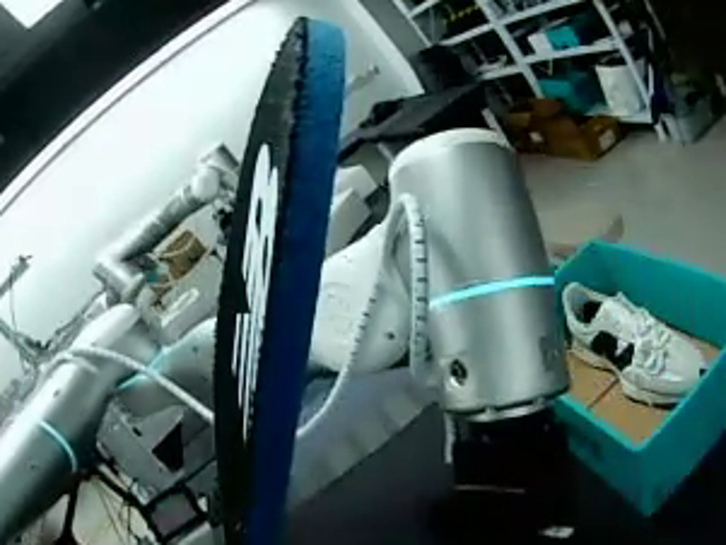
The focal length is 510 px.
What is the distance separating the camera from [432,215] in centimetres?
33.2

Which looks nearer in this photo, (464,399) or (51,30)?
(464,399)

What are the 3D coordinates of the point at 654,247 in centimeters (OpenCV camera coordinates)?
(144.2, -20.6, 221.9)

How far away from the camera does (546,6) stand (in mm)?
3048

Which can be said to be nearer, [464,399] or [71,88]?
[464,399]

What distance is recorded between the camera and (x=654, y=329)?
0.66 m

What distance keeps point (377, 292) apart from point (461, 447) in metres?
0.13

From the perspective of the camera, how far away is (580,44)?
3.12 meters

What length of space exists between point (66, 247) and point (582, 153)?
4.40 metres

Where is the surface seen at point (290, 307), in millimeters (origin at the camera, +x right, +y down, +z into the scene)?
(-9, 4, 65)

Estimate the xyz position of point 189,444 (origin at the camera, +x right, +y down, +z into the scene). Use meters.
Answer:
(-0.536, 0.529, 1.441)

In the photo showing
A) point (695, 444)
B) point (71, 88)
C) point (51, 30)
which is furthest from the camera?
point (71, 88)

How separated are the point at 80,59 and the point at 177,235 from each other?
77.94 inches

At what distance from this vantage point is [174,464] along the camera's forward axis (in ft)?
7.26

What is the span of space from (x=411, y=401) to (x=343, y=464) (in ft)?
0.61

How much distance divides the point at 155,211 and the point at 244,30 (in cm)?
365.4

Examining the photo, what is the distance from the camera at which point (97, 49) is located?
3.94 m

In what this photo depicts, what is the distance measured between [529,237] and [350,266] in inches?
5.64

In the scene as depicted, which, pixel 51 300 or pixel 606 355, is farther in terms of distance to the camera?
pixel 51 300

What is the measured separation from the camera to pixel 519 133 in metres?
3.96

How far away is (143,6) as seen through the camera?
13.128 ft

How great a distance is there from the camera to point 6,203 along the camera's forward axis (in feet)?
12.57

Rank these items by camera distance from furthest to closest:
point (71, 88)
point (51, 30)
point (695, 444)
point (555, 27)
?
point (71, 88) → point (51, 30) → point (555, 27) → point (695, 444)
